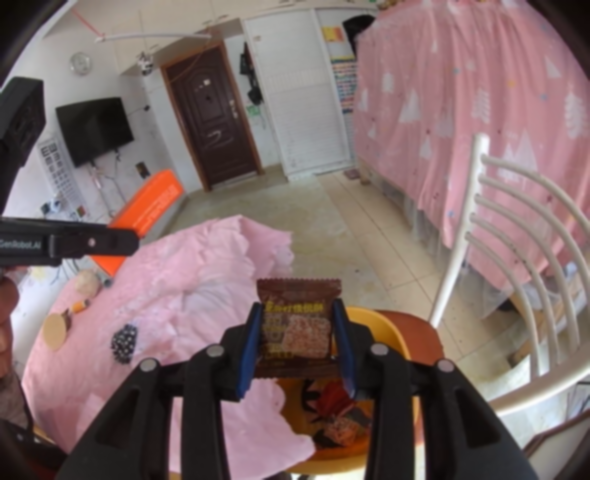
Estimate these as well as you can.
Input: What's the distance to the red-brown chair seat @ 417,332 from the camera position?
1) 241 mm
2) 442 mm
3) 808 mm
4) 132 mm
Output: 2
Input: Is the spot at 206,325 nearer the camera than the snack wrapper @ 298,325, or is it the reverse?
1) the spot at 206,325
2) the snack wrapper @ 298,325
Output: 2
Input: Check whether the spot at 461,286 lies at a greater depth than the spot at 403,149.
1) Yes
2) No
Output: 2
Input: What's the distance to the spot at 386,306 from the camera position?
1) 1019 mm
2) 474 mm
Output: 1
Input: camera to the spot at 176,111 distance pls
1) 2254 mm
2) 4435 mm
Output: 1
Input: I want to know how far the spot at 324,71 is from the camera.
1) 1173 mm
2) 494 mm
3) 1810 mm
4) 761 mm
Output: 3
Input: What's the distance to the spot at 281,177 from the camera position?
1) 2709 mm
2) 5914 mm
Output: 1
